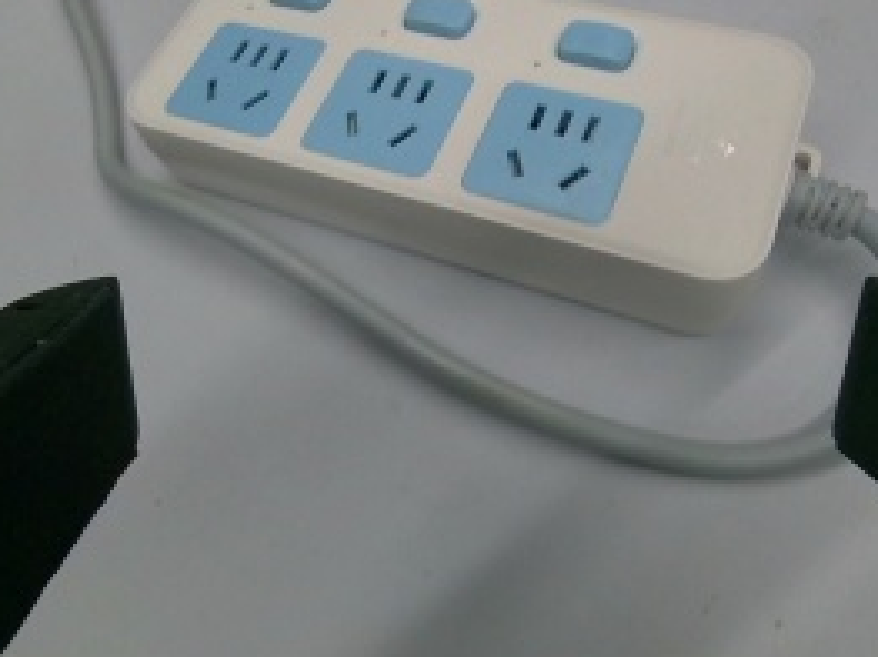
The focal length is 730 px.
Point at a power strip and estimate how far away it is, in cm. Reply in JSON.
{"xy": [545, 138], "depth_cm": 16.8}
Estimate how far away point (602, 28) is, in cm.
17.8
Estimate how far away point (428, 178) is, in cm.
16.7
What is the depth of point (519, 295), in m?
0.183
